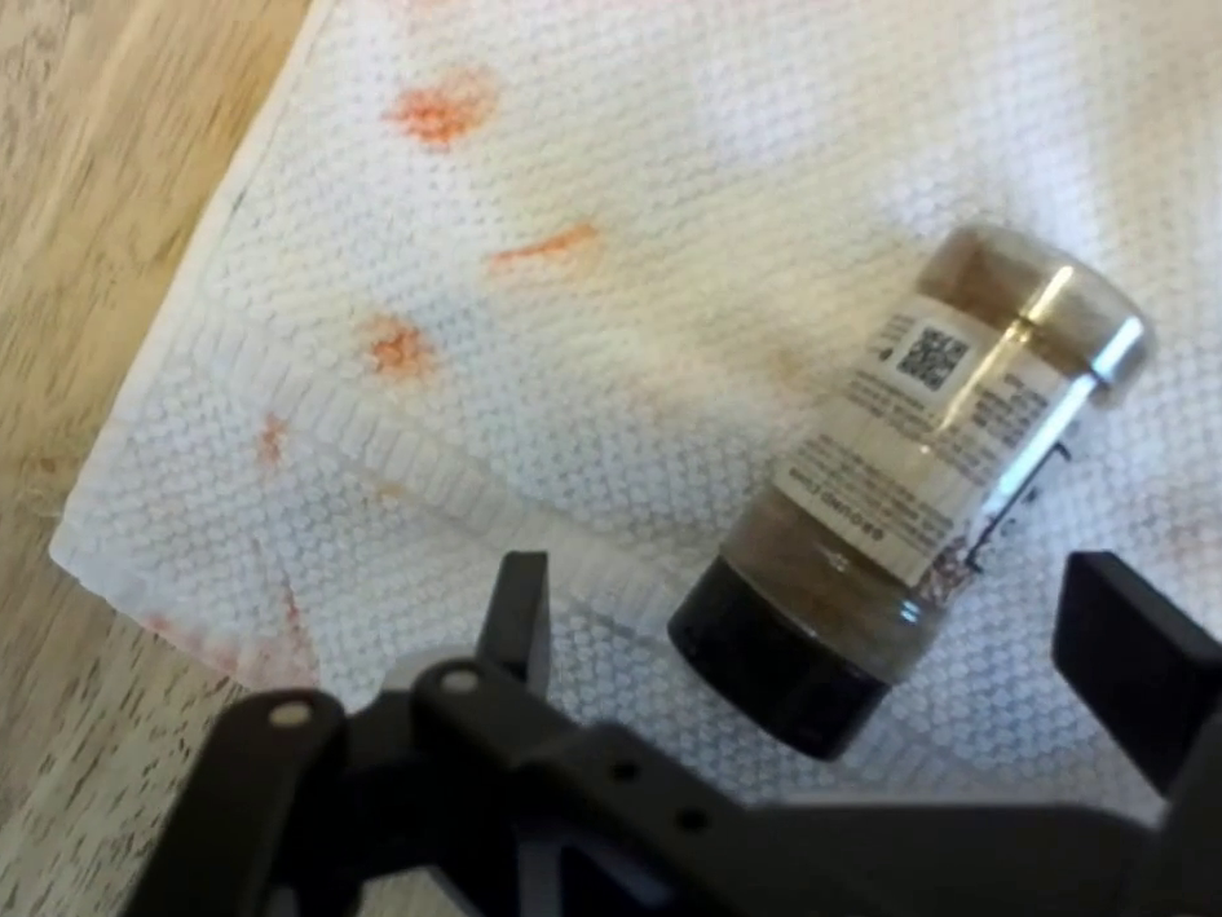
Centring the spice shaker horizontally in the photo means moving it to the left.
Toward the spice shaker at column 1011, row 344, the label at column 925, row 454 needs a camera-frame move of 1 centimeter right, 2 centimeters up and 0 centimeters back.
